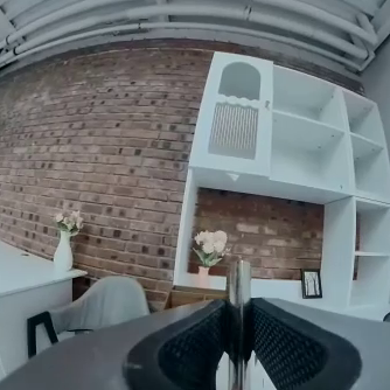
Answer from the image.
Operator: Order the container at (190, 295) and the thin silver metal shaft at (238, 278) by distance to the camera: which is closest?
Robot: the thin silver metal shaft
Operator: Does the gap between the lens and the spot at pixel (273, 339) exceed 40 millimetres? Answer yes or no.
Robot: yes
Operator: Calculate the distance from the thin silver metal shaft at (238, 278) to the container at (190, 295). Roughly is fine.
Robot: about 399 millimetres
